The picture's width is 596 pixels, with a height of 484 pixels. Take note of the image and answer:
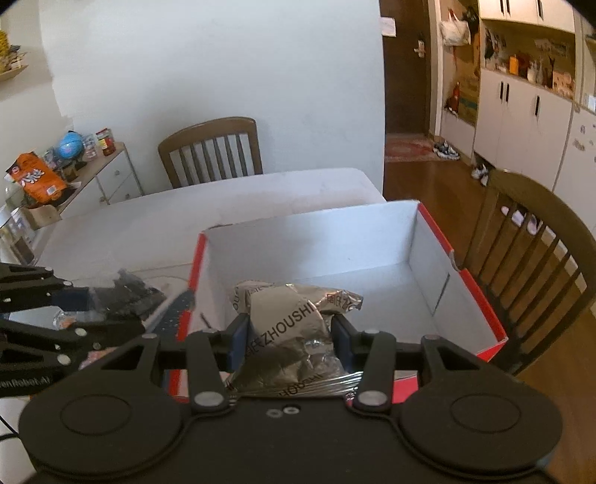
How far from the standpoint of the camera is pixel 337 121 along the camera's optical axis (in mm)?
1184

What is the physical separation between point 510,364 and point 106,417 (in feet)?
2.670

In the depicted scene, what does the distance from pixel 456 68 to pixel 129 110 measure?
292.2cm

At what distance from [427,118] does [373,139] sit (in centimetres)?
198.1

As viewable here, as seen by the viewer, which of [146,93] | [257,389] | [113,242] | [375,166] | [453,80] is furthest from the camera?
[453,80]

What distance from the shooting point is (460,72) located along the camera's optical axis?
1.942 metres

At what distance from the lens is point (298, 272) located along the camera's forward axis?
390mm

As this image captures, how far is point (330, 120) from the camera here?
1.176 metres

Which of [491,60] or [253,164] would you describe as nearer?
[253,164]

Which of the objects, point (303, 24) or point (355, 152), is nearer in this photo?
point (303, 24)

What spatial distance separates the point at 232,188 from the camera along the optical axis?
63.9cm

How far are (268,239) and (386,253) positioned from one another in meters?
0.168

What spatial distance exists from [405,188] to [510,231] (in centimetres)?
87.2

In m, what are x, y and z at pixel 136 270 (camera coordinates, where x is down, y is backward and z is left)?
(0.029, -0.467, 0.294)

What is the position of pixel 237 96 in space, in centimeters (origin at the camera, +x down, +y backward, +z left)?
(-70.4, -107.5, 24.2)

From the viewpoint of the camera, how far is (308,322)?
0.124m

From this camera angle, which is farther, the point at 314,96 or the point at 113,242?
the point at 314,96

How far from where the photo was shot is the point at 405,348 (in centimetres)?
8.5

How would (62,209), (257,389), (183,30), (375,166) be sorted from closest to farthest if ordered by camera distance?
(257,389) < (62,209) < (183,30) < (375,166)

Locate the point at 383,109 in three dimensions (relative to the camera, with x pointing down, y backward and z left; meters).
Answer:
(-0.691, -1.141, -0.432)

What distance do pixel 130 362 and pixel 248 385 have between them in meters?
0.059

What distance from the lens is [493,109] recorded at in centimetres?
154.5

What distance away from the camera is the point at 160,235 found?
21.12 inches
